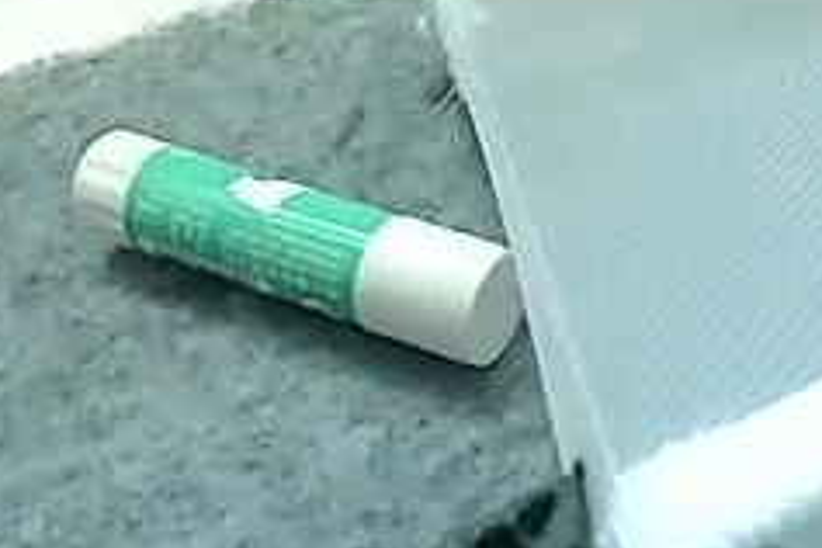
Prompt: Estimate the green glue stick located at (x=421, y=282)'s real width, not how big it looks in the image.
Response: 1.8 centimetres.

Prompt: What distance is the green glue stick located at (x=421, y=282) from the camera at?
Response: 24.6 centimetres.

